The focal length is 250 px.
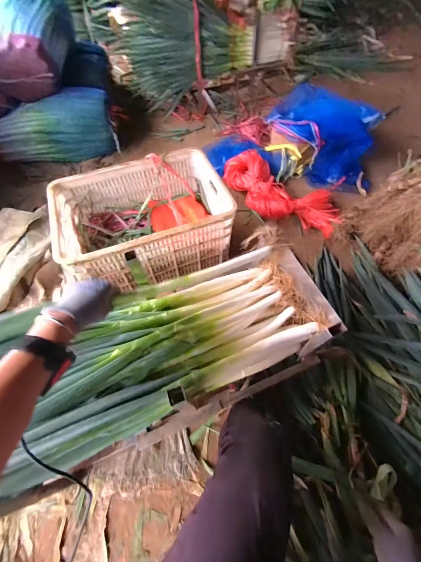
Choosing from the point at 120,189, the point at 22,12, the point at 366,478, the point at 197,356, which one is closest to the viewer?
the point at 197,356

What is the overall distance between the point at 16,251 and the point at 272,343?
876 mm

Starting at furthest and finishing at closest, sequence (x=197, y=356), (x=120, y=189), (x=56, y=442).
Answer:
(x=120, y=189) > (x=197, y=356) > (x=56, y=442)

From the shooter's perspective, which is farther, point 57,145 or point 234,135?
point 234,135

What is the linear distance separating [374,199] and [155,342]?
3.211 ft

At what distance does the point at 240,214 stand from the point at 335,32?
192.8 centimetres

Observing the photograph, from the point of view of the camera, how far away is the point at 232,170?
3.856 ft

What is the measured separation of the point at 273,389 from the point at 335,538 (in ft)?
1.050

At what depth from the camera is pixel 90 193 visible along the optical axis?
847 mm

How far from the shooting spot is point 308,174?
3.788 feet

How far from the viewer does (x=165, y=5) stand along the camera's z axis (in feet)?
3.649

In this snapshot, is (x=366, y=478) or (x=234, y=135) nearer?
(x=366, y=478)

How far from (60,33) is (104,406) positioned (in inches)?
60.32

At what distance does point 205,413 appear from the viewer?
22.34 inches

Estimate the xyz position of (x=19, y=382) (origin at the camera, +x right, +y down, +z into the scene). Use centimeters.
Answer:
(-22.3, 11.8, 29.2)

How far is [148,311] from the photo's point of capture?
0.614m

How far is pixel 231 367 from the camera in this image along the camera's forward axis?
551 millimetres

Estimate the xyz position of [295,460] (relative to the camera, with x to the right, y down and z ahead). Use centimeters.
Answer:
(21.0, 44.5, 61.9)

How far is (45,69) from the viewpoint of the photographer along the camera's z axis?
1004 mm

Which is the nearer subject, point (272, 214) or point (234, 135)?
point (272, 214)

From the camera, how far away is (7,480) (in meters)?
0.408

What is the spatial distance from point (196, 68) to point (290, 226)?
3.189ft

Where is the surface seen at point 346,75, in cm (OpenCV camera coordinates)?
(88.0, -133.1, 161.8)
